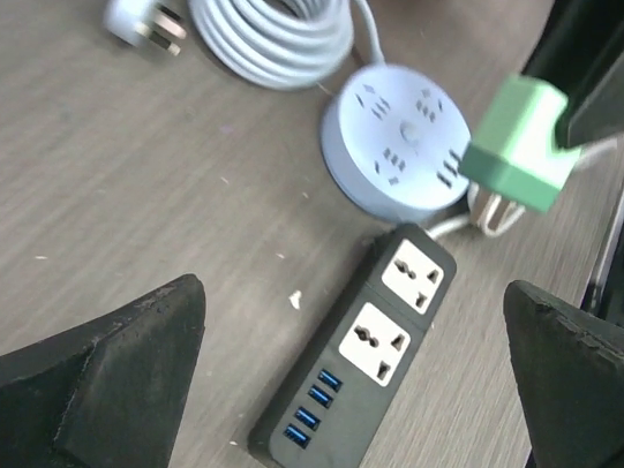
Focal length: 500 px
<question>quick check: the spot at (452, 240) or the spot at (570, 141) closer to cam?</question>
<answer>The spot at (570, 141), by the look of it.</answer>
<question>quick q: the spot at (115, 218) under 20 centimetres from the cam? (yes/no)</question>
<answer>no</answer>
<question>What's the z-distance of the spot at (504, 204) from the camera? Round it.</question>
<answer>I'd estimate 34 centimetres.</answer>
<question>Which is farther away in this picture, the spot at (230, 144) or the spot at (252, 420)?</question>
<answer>My answer is the spot at (230, 144).</answer>
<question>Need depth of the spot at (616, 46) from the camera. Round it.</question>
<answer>It's 18 centimetres away.</answer>
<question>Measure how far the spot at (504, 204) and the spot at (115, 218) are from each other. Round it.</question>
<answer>I'd say 25 centimetres.</answer>
